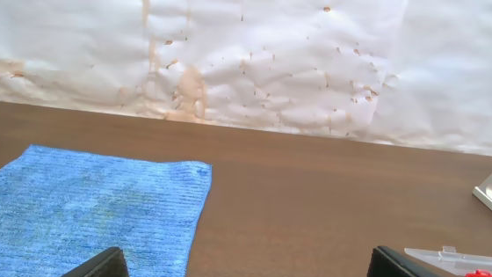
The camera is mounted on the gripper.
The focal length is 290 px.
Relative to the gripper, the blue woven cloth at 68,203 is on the left.
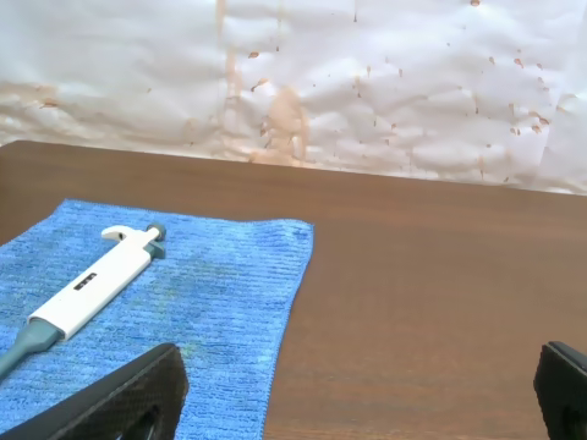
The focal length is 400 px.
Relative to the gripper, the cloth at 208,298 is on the left.
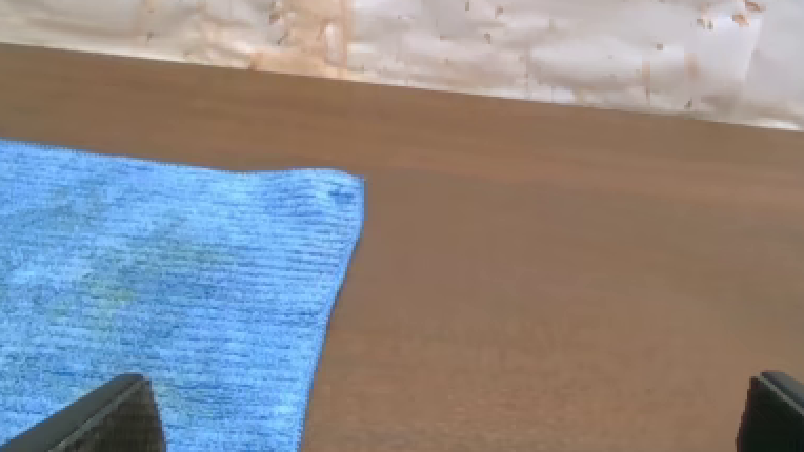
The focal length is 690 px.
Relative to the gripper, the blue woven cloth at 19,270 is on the left.
